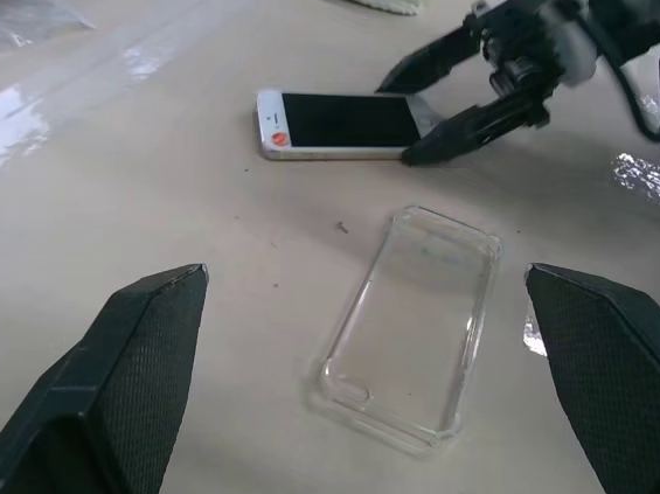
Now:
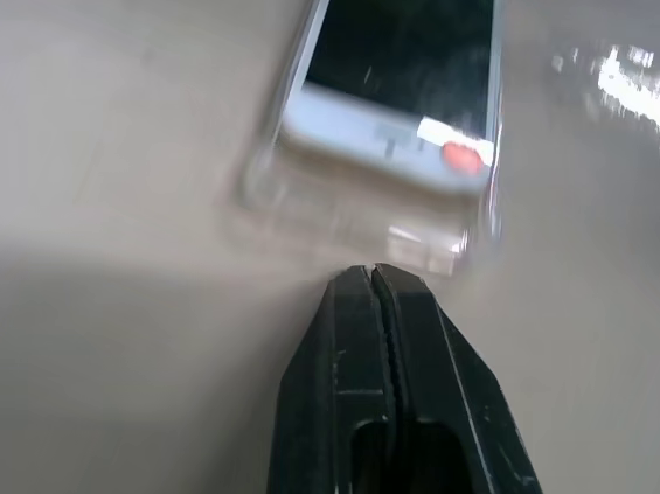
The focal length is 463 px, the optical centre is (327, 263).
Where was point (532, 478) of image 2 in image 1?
on the gripper
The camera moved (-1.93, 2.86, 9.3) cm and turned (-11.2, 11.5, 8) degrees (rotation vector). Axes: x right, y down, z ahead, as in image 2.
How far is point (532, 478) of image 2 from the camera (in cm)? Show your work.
Match in image 1: it moves with the camera, so can't triangulate
Depth by eye ≈ 5.3 cm
